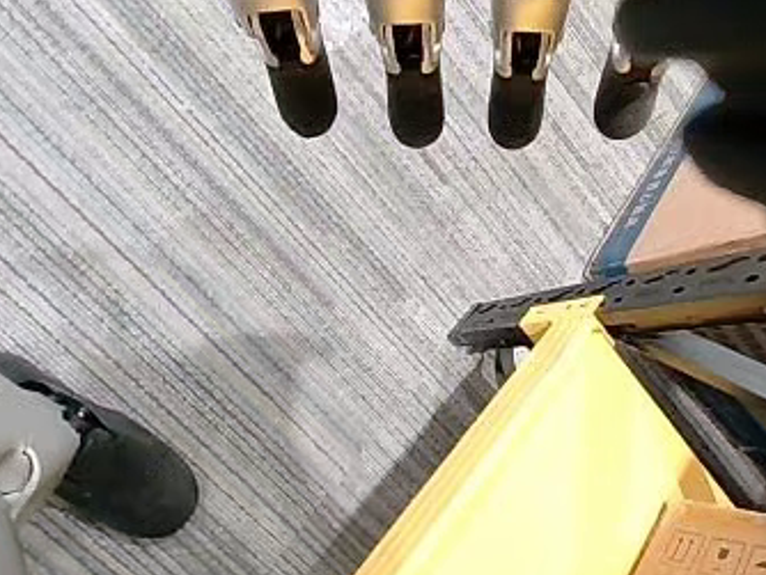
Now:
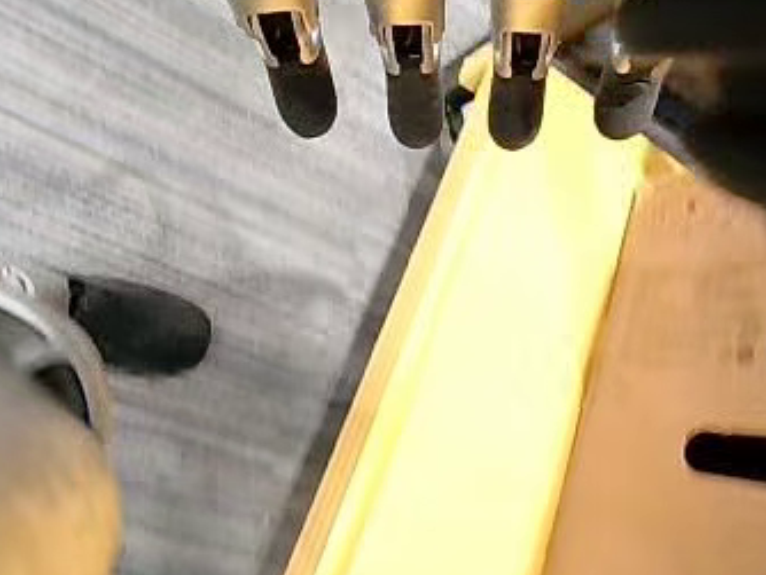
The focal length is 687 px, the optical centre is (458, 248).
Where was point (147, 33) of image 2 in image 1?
[247, 186]
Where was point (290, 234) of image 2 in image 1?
[302, 417]
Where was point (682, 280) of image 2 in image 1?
out of view
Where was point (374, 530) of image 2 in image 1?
out of view
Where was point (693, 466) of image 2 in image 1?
out of view
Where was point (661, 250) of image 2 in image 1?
out of view
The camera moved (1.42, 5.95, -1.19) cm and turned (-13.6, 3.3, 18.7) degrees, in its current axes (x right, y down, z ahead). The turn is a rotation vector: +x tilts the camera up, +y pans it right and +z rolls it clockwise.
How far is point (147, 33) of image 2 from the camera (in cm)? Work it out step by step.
Match in image 1: (247, 186)
Lens distortion: small
Corrected for the turn = (247, 186) rotated by (13.6, -3.3, -18.7) degrees = (157, 99)
Parallax in y = 99 − 33 = 66 px
Pixels from centre = 99 − 248 = -149 px
Depth = (focal length × move down − pixels from centre × move ahead) ÷ parallax = (687 × 5.95 − (-149) × (-1.19)) ÷ 66 = (4087.65 − 177.31) ÷ 66 = 3910.34 ÷ 66 = 59.2 cm
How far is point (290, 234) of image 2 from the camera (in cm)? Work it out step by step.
Match in image 1: (302, 417)
Lens distortion: small
Corrected for the turn = (302, 417) rotated by (13.6, -3.3, -18.7) degrees = (302, 300)
Parallax in y = 300 − 234 = 66 px
Pixels from centre = 300 − 248 = 52 px
Depth = (focal length × move down − pixels from centre × move ahead) ÷ parallax = (687 × 5.95 − 52 × (-1.19)) ÷ 66 = (4087.65 − (-61.88)) ÷ 66 = 4149.53 ÷ 66 = 62.9 cm
